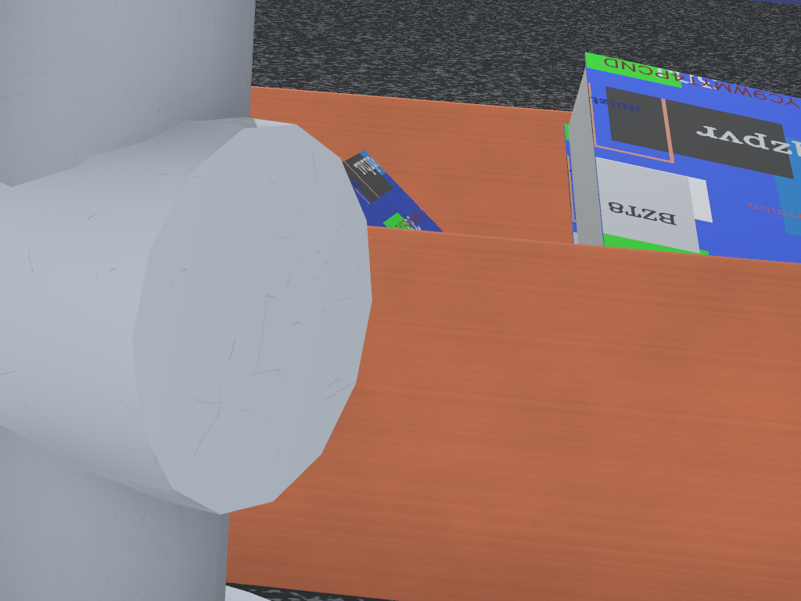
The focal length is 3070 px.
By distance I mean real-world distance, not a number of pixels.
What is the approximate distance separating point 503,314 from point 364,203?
0.179 meters

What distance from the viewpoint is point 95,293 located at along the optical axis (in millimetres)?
736

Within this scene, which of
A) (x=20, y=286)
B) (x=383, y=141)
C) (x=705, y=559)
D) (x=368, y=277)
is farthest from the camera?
(x=383, y=141)

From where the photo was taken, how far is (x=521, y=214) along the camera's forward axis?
1365 mm

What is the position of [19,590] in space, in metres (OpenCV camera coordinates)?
(-0.096, 0.073, 0.775)

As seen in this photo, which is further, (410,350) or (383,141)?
(383,141)

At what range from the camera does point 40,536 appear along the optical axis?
0.771 metres

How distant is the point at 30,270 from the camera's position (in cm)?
74.7

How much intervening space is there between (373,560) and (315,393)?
0.671 ft

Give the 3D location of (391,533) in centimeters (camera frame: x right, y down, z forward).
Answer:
(-0.3, 7.5, 98.7)

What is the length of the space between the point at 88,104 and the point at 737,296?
276 millimetres

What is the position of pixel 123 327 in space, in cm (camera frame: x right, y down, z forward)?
(-6.6, 0.6, 73.0)

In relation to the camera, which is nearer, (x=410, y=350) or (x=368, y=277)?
(x=368, y=277)

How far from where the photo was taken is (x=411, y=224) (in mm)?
1168

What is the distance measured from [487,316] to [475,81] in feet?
5.762

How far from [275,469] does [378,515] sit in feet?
0.674

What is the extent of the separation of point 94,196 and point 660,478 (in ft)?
0.930

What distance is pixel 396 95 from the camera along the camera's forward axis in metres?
2.560

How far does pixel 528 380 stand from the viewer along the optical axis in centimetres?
97.1

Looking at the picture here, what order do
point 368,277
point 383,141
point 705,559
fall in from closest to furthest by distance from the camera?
point 368,277, point 705,559, point 383,141

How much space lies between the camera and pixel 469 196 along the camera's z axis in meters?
1.368

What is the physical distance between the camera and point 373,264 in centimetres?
97.4

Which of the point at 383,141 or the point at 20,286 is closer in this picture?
the point at 20,286
